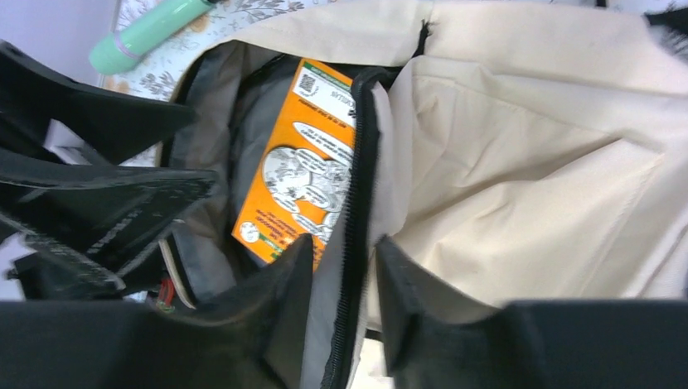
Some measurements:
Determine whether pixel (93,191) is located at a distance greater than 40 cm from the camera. no
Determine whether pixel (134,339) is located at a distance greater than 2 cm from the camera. yes
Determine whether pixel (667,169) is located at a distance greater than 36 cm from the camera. no
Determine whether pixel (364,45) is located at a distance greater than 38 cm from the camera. no
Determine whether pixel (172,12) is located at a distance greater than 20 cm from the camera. yes
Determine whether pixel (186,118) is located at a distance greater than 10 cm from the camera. yes
